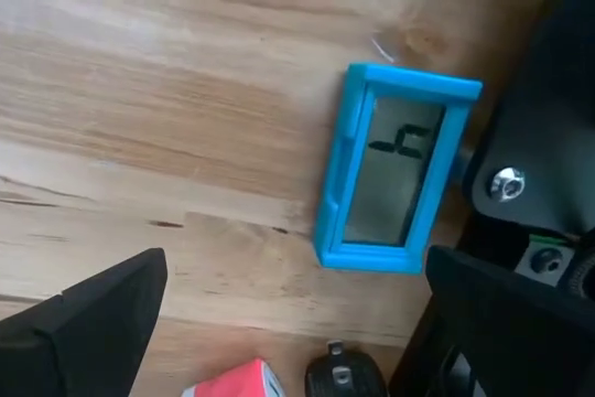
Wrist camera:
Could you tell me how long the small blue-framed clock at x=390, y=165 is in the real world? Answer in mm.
approx. 64 mm
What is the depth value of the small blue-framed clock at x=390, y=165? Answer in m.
approx. 0.11 m
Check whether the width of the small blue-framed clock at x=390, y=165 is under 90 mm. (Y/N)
Y
